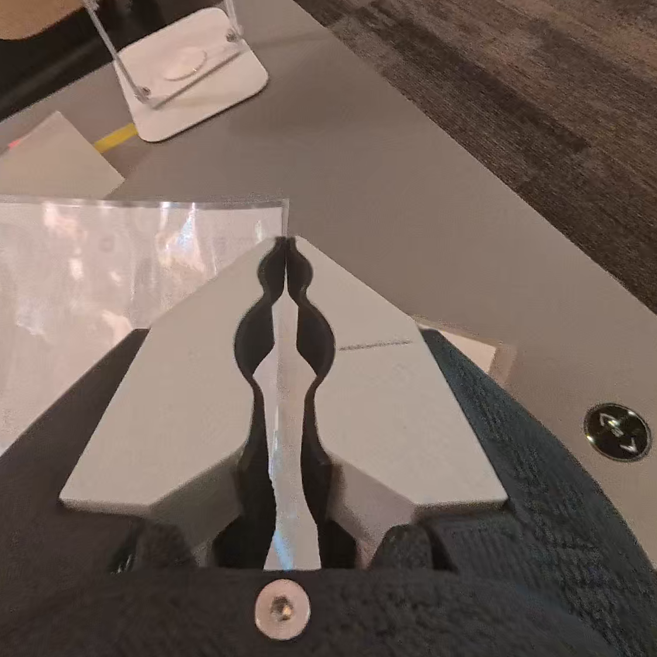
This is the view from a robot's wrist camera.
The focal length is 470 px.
Prompt: Let me know whether pixel 396,253 is farther from the camera than 0.3 meters. True or false?
Response: true

Prompt: Which one is deeper in the image, pixel 3,523 or pixel 415,228?
Response: pixel 415,228

Prompt: What distance separates pixel 478,454 from the camera?
Response: 0.076 meters

